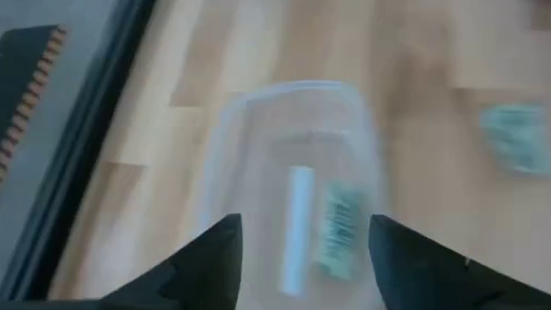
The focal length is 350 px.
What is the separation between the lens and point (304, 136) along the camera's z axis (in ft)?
0.804

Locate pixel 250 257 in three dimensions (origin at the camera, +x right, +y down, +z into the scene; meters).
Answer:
(-0.016, 0.066, 0.221)

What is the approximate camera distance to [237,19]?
0.310m

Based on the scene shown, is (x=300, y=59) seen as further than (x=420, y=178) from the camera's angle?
Yes

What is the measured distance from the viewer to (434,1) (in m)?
0.259

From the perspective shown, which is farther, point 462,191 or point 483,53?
point 483,53

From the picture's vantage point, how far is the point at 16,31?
76.92 inches

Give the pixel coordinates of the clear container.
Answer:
(294, 205)

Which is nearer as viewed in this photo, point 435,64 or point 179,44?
point 435,64

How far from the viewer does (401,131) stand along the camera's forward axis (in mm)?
226

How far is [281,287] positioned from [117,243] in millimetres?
130

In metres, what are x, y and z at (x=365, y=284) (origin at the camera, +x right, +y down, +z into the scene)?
(0.051, 0.074, 0.195)

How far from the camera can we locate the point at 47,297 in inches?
9.95

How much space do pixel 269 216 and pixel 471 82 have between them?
0.157 metres

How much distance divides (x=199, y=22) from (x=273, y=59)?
9.2 centimetres

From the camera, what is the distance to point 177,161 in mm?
268

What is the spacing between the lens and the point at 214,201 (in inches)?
9.64
